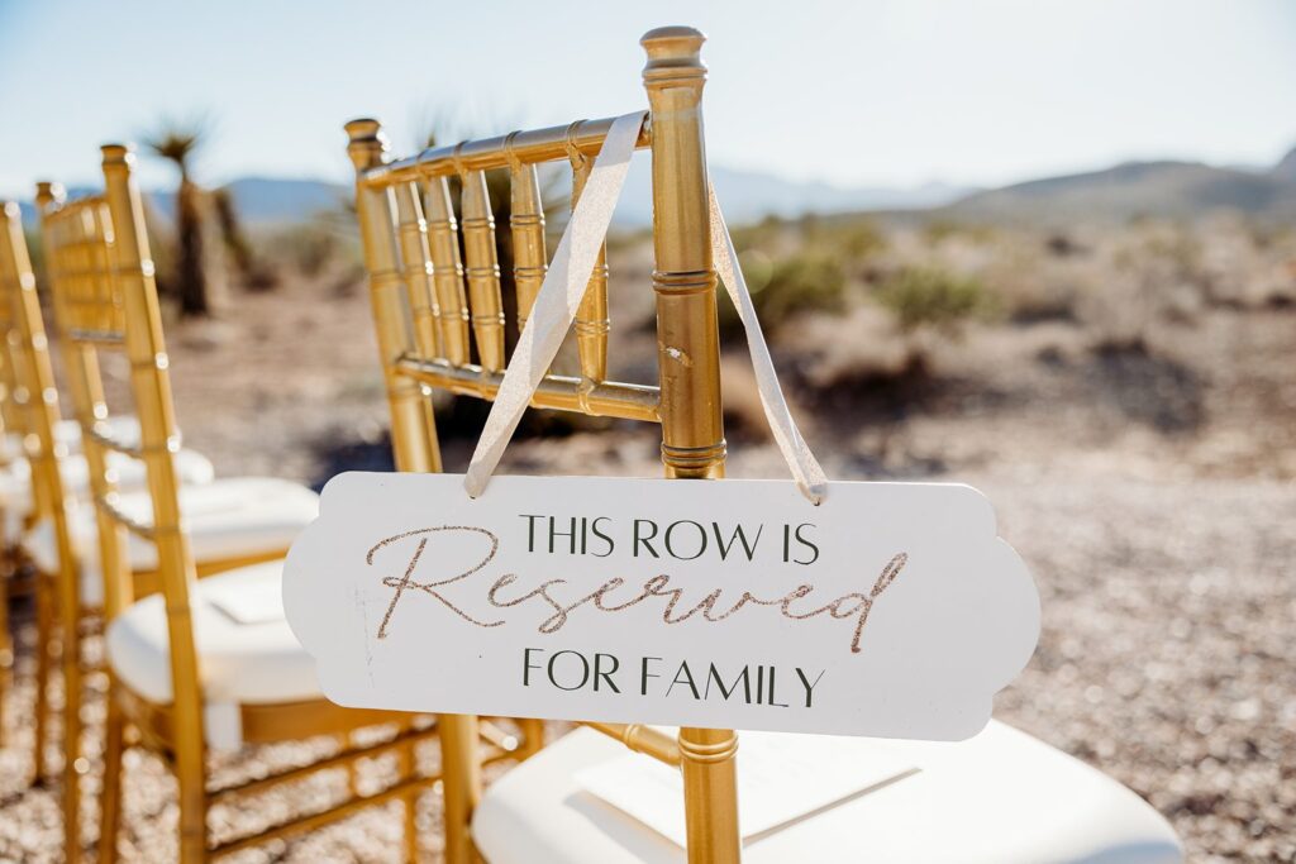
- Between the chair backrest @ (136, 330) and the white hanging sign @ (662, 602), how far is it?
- 55.2 cm.
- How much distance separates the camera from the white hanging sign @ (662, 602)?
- 60.6 cm.
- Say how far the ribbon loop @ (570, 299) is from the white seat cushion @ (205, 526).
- 90.7 cm.
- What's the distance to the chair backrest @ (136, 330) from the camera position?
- 96.7 cm.
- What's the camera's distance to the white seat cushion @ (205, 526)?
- 139.8 cm.
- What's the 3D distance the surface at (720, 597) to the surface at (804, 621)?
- 4.0 cm.
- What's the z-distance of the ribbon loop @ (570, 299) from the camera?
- 62.1 cm.
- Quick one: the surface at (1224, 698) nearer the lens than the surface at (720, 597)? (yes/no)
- No.
